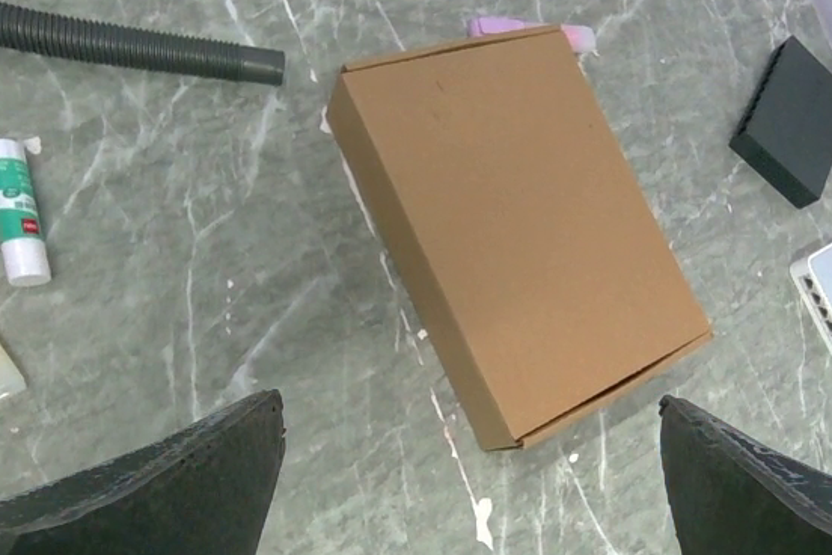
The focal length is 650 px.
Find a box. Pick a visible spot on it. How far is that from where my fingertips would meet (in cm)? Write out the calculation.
Where the fingertips would meet: at (468, 408), depth ≈ 14.9 cm
Box: at (561, 312), depth ≈ 42.6 cm
Ahead = object depth − fingertip depth = 42.6 − 14.9 = 27.7 cm
Right of the fingertips ≈ 4.9 cm
Down from the fingertips ≈ -3.0 cm
Total distance = √(ahead² + right² + down²) = √(27.7² + 4.9² + (-3.0)²) = 28.3 cm
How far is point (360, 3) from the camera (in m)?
0.49
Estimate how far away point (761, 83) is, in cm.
66.6
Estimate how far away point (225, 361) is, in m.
0.40
